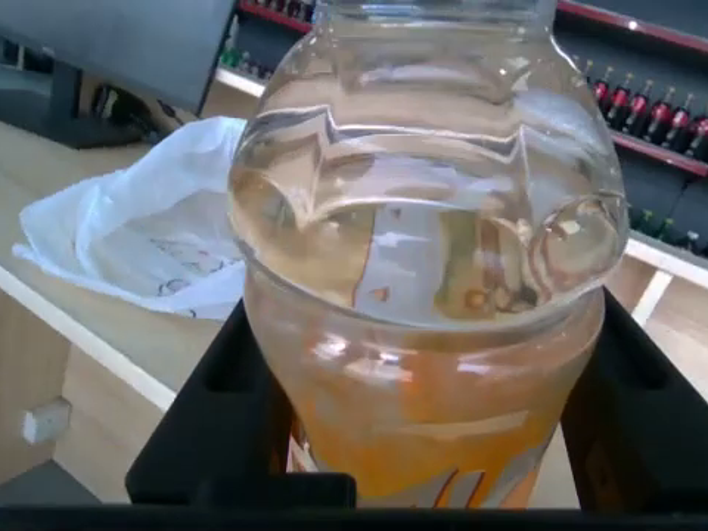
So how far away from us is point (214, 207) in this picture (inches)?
25 in

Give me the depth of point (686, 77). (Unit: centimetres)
187 cm

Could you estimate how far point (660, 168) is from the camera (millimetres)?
1932 mm

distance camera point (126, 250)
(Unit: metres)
0.47 m

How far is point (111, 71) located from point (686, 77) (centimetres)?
209 cm

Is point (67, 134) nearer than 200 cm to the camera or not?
Yes

